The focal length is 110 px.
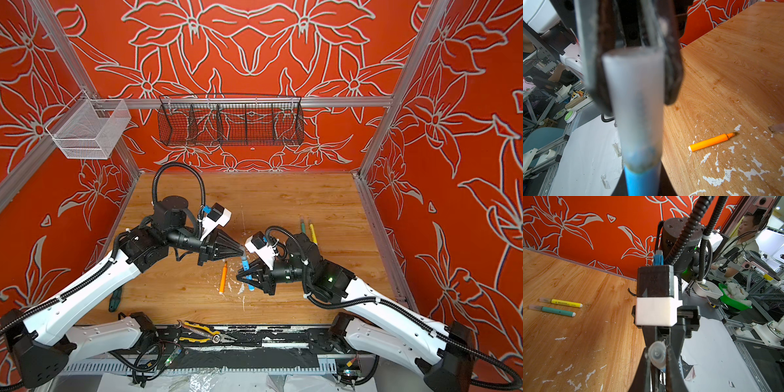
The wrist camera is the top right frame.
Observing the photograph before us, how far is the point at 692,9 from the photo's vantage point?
58.4 cm

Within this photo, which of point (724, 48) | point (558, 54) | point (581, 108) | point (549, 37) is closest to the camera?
point (549, 37)

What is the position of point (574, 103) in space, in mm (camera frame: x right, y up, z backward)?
(-562, -38, -736)

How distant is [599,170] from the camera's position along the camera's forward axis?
40.0 centimetres

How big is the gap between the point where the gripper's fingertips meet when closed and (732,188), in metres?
0.264

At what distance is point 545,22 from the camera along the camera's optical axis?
0.703 feet

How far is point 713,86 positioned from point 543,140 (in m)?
1.400

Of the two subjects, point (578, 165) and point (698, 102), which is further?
point (578, 165)

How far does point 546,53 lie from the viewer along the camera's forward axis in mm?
264

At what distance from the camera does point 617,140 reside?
1.461 ft

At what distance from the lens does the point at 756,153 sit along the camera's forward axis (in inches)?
10.52

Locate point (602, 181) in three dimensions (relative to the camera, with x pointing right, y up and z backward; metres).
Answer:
(-0.176, -0.267, -0.371)

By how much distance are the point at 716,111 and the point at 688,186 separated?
0.677 feet

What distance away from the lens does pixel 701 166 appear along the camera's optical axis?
29.0cm

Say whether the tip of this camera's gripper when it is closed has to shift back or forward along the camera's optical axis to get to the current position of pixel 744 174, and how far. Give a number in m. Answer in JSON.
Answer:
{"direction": "forward", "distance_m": 0.160}

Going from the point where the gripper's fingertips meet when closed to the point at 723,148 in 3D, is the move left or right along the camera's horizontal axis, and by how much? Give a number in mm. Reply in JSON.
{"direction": "right", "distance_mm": 182}

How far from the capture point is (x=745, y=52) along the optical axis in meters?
0.442

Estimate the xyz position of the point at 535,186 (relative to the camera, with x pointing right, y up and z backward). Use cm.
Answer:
(-61.5, -43.1, -52.8)

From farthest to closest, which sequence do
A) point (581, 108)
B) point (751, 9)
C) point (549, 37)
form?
point (581, 108)
point (751, 9)
point (549, 37)

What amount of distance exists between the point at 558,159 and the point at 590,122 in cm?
21.4

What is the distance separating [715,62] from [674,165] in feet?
1.313

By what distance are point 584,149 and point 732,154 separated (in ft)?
1.857

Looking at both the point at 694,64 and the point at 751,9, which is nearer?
the point at 694,64

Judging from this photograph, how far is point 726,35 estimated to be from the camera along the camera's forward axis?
54.9 cm

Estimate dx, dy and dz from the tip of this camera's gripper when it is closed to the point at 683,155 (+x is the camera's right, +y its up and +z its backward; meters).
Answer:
(0.090, -0.103, -0.226)

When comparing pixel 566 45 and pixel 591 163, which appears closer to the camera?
pixel 566 45

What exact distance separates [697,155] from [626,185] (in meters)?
0.294
